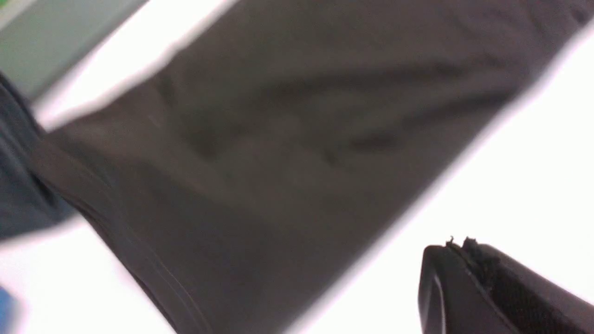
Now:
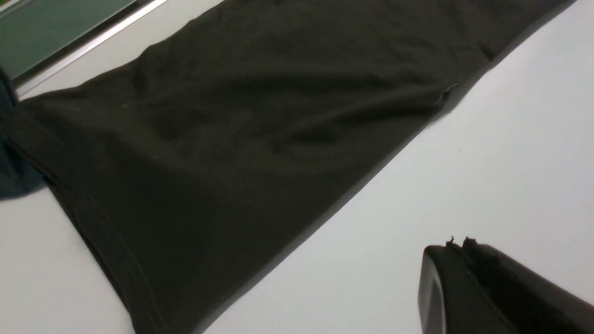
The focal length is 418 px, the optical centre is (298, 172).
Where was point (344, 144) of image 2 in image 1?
[410, 151]
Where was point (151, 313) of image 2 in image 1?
out of view
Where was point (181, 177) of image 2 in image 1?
[227, 204]
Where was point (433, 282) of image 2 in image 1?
on the gripper
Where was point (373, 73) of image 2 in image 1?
[438, 55]
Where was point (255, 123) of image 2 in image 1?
[303, 132]
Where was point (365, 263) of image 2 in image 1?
hidden
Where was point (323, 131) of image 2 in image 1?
[383, 135]
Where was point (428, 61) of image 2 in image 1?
[505, 34]
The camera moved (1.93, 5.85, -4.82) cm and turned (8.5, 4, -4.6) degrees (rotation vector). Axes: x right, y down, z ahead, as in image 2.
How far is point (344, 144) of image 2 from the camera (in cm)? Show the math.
In image 1: (410, 151)
Lens distortion: small
Corrected for the turn = (410, 151) rotated by (-8.5, -4, 4.6) degrees = (379, 221)
Disparity in y = 221 − 144 = 77 px
Pixels from centre = 221 − 172 = 49 px
Depth = (focal length × move down − pixels from centre × move ahead) / disparity = (418 × 5.85 − 49 × (-4.82)) / 77 = (2445.3 − (-236.18)) / 77 = 2681.48 / 77 = 34.8 cm
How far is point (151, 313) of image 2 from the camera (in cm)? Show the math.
In image 1: out of view, so can't triangulate
Estimated depth ≈ 29.5 cm
